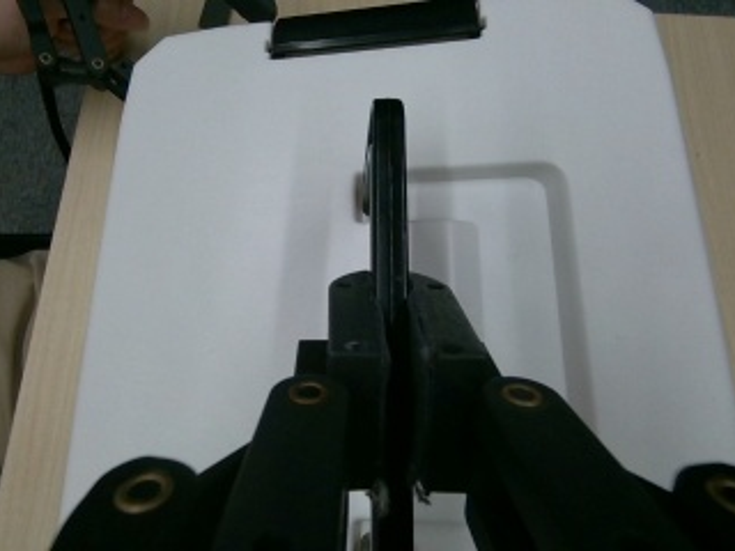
- the spot at pixel (527,216) distance from viewpoint: 15.4 cm
- measured depth of the spot at pixel (593,274): 14.0 cm
- the lid located at (228,230) range from camera: 16.0 cm
- depth reading for the spot at pixel (315,366): 8.5 cm
- front-most of the spot at pixel (157,377), the spot at pixel (474,391): the spot at pixel (474,391)
- the spot at pixel (166,278) depth from viewpoint: 15.7 cm
